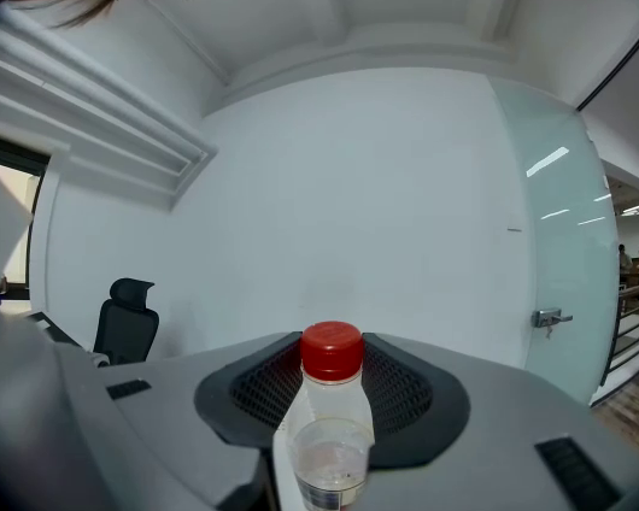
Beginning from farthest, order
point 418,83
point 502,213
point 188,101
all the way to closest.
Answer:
point 188,101 > point 418,83 > point 502,213

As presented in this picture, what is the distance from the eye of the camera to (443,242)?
2.317 ft

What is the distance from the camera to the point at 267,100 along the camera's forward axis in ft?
3.342

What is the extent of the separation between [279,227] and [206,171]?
777 mm

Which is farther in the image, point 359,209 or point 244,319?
point 244,319

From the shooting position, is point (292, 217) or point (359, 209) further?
point (292, 217)

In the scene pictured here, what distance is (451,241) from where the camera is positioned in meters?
0.694

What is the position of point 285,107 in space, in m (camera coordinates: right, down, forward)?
(-0.241, -0.950, 0.968)

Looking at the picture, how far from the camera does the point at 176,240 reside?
1.192 m

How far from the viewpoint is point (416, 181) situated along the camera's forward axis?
0.743 m

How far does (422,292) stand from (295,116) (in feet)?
3.951

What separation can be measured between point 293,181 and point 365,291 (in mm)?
668

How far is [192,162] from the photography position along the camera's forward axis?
46.18 inches

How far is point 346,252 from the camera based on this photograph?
833 mm

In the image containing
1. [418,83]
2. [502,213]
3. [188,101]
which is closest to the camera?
[502,213]

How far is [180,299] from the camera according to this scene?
1164mm

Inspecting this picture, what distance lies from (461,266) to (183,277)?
65.52 inches

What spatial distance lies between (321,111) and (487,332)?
1474 millimetres

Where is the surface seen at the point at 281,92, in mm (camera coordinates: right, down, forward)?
(-288, -1127, 988)

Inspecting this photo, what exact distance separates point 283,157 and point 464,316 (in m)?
1.235

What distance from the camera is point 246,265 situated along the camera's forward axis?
3.246 ft

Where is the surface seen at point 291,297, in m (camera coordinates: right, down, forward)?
(-0.142, 0.209, 0.906)

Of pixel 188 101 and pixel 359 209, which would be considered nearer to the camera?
pixel 359 209
